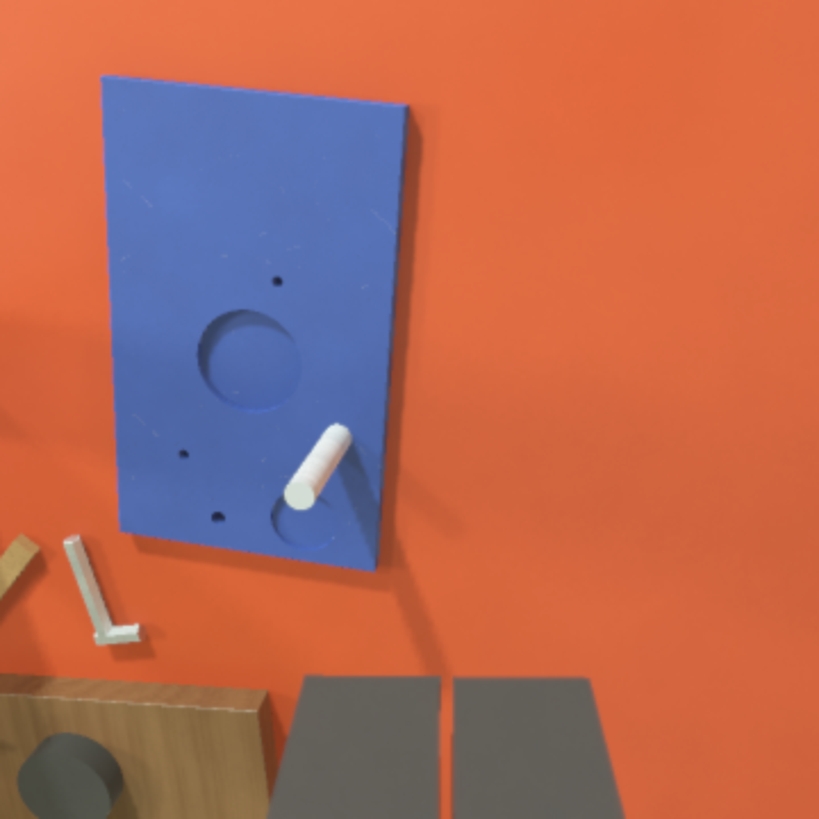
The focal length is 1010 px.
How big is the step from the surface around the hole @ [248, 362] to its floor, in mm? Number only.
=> 5
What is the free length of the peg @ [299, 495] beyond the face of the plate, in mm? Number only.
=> 59
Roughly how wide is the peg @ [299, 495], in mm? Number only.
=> 12
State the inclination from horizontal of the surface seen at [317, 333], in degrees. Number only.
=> 0
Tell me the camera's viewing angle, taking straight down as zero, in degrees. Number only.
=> 24
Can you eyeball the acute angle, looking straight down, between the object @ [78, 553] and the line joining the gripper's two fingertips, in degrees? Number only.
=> 78
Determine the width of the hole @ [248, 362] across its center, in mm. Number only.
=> 47
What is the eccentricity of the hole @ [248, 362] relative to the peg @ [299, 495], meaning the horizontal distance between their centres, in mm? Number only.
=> 50
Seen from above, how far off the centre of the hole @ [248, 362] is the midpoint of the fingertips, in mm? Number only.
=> 154
